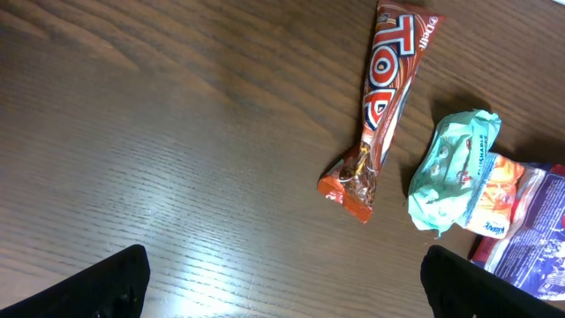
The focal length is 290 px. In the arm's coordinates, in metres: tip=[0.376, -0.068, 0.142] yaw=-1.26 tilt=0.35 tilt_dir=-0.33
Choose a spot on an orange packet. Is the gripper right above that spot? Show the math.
Orange packet: at (407, 26)
Spot straight below the gripper: (244, 168)
Error right in the picture ≈ 0.121 m
Error up in the picture ≈ 0.112 m
Picture right, in the arm's axes = (cos(yaw), sin(yaw)) = (cos(-1.26), sin(-1.26)) = (0.306, -0.952)
Picture up, in the arm's axes = (-sin(yaw), cos(yaw)) = (0.952, 0.306)
Move = error right × picture right + error up × picture up = 0.121 × (0.306, -0.952) + 0.112 × (0.952, 0.306) = (0.144, -0.081) m
New position = tip + move = (0.376, -0.068) + (0.144, -0.081) = (0.520, -0.149) m
Length of the move = √(0.144² + (-0.081)²) = 0.165 m
Lined up (within 0.02 m)? 0.165 ≥ 0.02, so no
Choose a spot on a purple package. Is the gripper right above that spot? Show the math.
Purple package: at (523, 257)
Spot straight below the gripper: (244, 168)
Error right in the picture ≈ 0.258 m
Error up in the picture ≈ -0.087 m
Picture right, in the arm's axes = (cos(yaw), sin(yaw)) = (cos(-1.26), sin(-1.26)) = (0.306, -0.952)
Picture up, in the arm's axes = (-sin(yaw), cos(yaw)) = (0.952, 0.306)
Move = error right × picture right + error up × picture up = 0.258 × (0.306, -0.952) + (-0.087) × (0.952, 0.306) = (-0.004, -0.272) m
New position = tip + move = (0.376, -0.068) + (-0.004, -0.272) = (0.372, -0.340) m
Length of the move = √((-0.004)² + (-0.272)²) = 0.272 m
Lined up (within 0.02 m)? 0.272 ≥ 0.02, so no
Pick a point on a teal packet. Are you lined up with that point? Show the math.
Teal packet: at (446, 179)
Spot straight below the gripper: (244, 168)
Error right in the picture ≈ 0.166 m
Error up in the picture ≈ -0.008 m
Picture right, in the arm's axes = (cos(yaw), sin(yaw)) = (cos(-1.26), sin(-1.26)) = (0.306, -0.952)
Picture up, in the arm's axes = (-sin(yaw), cos(yaw)) = (0.952, 0.306)
Move = error right × picture right + error up × picture up = 0.166 × (0.306, -0.952) + (-0.008) × (0.952, 0.306) = (0.043, -0.160) m
New position = tip + move = (0.376, -0.068) + (0.043, -0.160) = (0.419, -0.228) m
Length of the move = √(0.043² + (-0.160)²) = 0.166 m
Lined up (within 0.02 m)? 0.166 ≥ 0.02, so no
